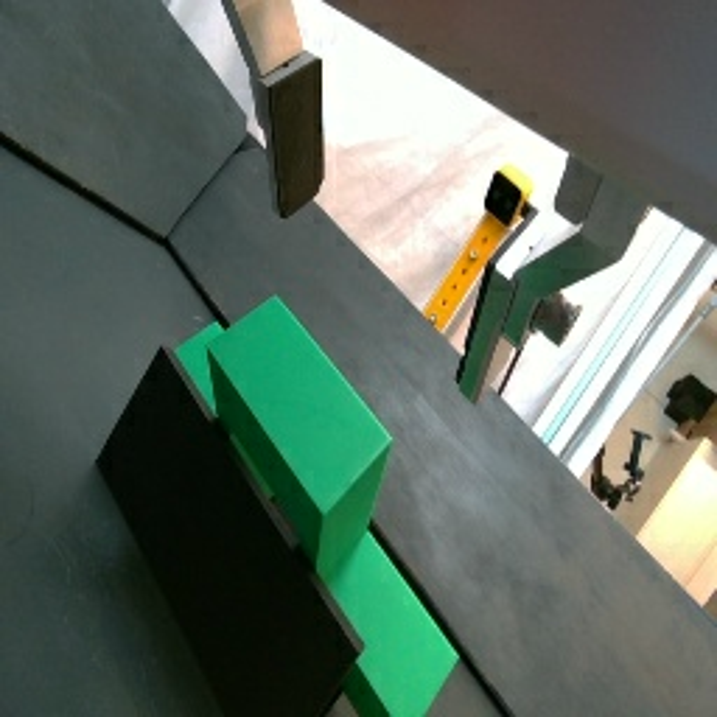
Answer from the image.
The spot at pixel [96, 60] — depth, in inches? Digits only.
16
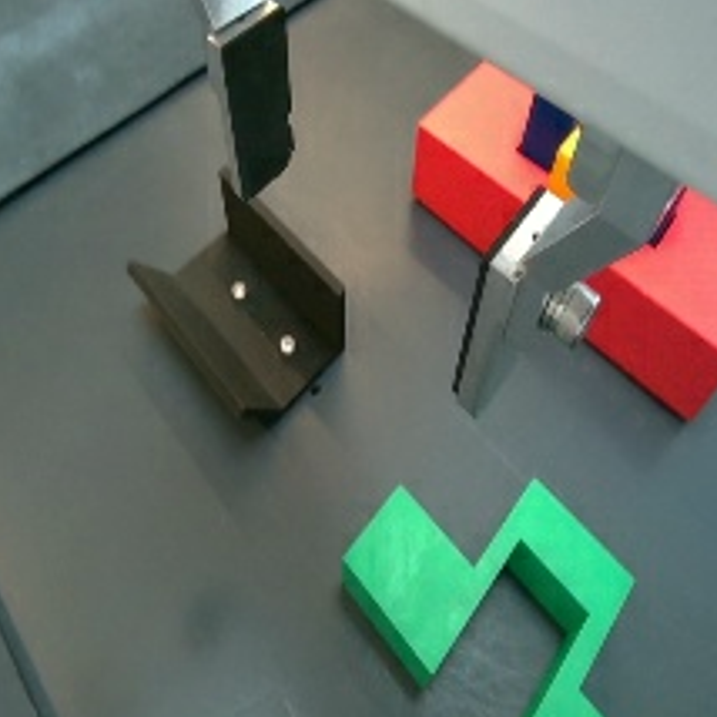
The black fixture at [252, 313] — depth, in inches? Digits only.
14
